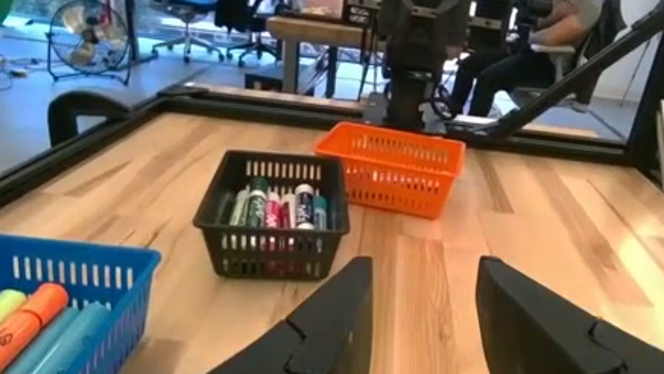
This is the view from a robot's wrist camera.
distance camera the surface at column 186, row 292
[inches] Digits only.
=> 14.7
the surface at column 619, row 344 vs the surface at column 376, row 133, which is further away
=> surface at column 376, row 133
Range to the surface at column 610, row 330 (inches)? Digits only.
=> 2.6
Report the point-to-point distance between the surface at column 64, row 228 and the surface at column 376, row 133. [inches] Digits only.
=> 13.3
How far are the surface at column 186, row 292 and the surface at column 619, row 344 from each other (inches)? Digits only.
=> 13.7
